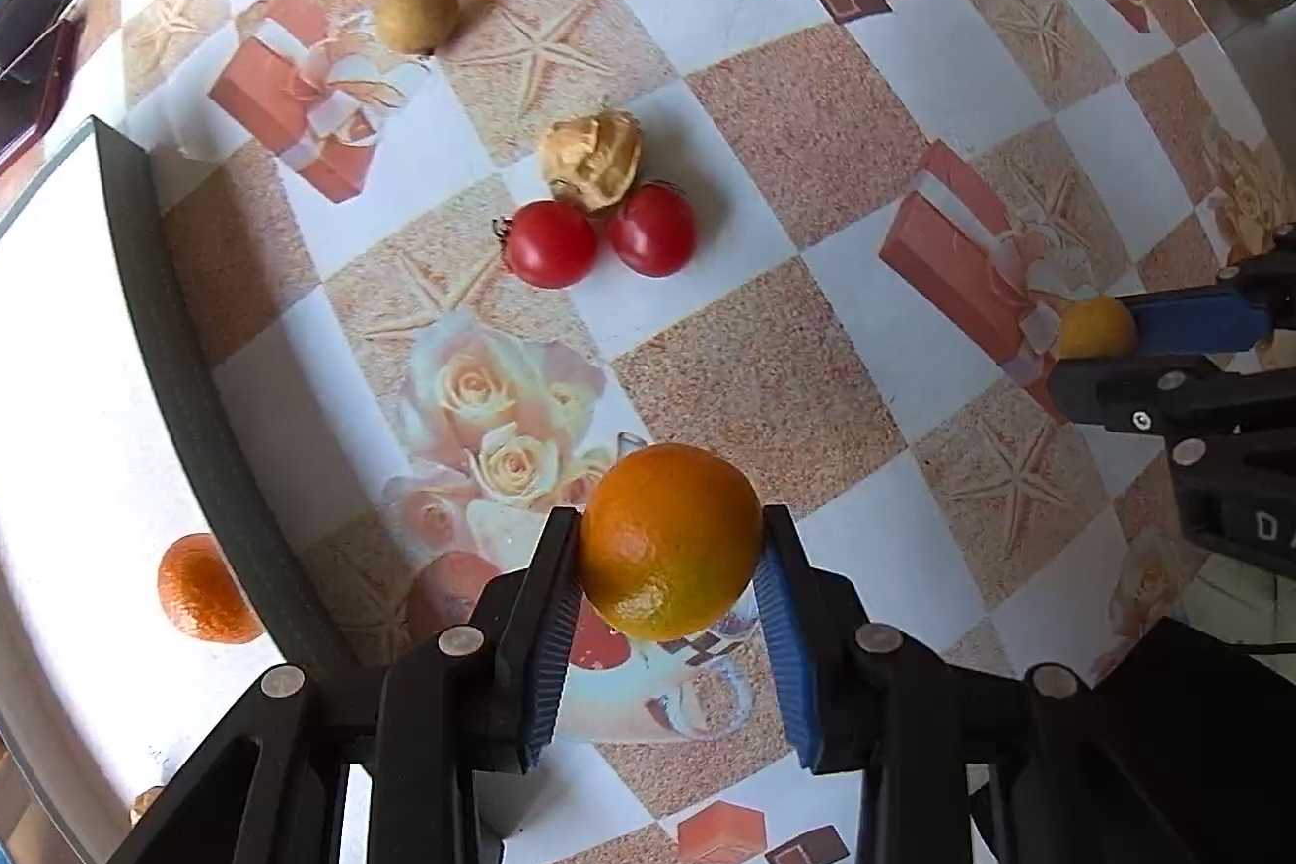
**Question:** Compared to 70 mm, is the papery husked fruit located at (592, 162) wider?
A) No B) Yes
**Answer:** A)

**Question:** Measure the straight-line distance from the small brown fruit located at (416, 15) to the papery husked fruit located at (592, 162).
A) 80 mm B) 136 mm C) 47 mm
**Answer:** A)

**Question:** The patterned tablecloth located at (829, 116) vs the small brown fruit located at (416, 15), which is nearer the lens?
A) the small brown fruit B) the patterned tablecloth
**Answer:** A)

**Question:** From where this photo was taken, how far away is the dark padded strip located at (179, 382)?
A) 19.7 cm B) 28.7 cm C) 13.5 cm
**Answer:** C)

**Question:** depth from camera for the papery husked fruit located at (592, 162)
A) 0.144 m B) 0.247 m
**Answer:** A)

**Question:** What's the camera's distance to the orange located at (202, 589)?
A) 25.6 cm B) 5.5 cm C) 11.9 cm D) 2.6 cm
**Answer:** C)

